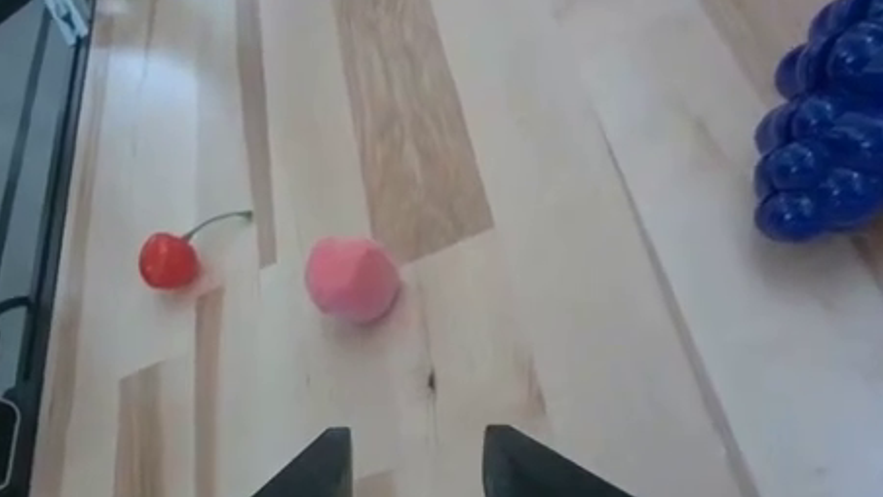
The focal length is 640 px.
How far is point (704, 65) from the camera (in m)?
0.206
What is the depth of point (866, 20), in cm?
14.1
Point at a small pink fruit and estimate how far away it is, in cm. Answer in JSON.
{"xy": [349, 267], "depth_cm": 21.2}
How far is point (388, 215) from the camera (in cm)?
24.7
